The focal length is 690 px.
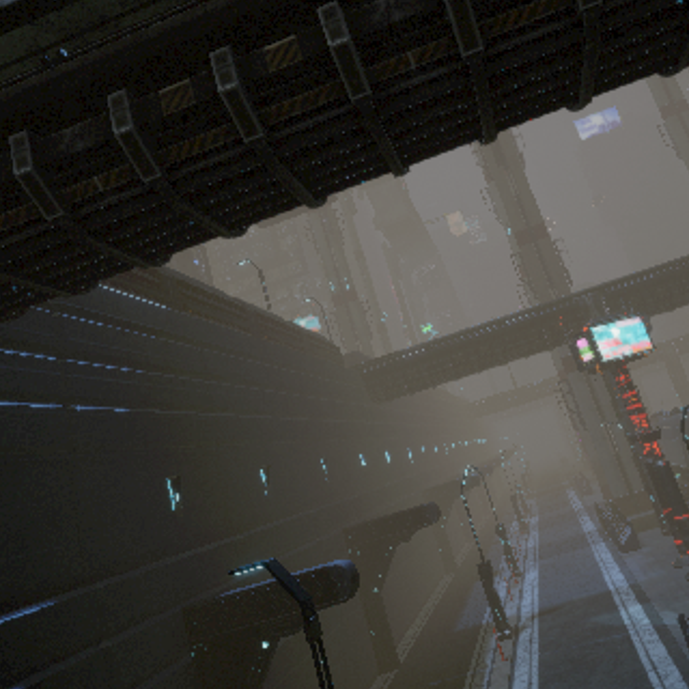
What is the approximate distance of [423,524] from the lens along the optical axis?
84.6 ft

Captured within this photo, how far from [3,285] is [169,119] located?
3866 millimetres

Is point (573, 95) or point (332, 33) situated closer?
point (332, 33)

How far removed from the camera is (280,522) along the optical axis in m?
21.4

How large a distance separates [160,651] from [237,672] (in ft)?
5.32

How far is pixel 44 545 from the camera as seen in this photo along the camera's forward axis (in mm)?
12035

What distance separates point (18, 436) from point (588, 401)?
1511 inches

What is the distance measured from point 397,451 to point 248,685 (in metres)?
27.7

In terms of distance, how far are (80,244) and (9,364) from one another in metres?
3.96

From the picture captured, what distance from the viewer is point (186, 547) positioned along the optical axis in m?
16.7

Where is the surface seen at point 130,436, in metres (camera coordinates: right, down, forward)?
(-4.46, 1.81, 14.94)

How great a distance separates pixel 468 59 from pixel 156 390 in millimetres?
11595

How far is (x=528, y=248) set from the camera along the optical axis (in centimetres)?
4595

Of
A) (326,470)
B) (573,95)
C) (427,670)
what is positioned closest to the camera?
(573,95)

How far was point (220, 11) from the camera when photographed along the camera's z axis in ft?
24.5

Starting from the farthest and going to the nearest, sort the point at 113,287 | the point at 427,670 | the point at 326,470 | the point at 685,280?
the point at 685,280, the point at 326,470, the point at 427,670, the point at 113,287

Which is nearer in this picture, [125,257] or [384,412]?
[125,257]

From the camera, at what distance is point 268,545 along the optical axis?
783 inches

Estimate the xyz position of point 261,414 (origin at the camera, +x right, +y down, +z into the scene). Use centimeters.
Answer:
(-263, 210, 2266)

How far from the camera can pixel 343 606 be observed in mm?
24208

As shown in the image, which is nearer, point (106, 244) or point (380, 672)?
point (106, 244)

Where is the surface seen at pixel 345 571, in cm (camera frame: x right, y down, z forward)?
(5, 432, 1411)

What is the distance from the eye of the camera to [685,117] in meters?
54.0
